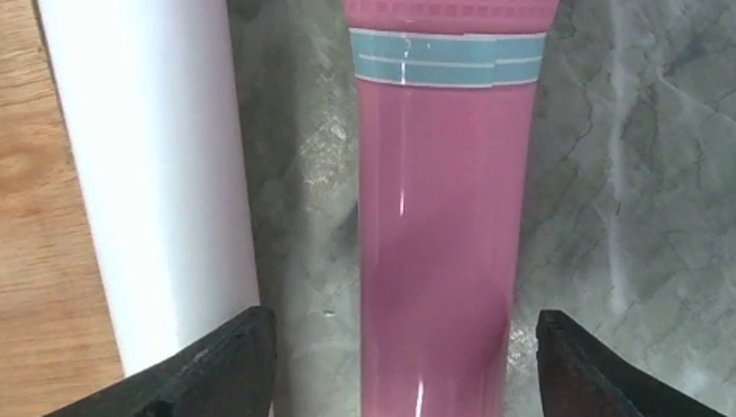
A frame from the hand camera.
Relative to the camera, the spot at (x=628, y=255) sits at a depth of 0.155 m.
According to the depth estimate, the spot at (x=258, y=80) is 0.164 m from the camera.
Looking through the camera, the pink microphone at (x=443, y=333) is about 0.134 m away.
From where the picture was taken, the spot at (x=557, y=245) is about 0.158 m away.
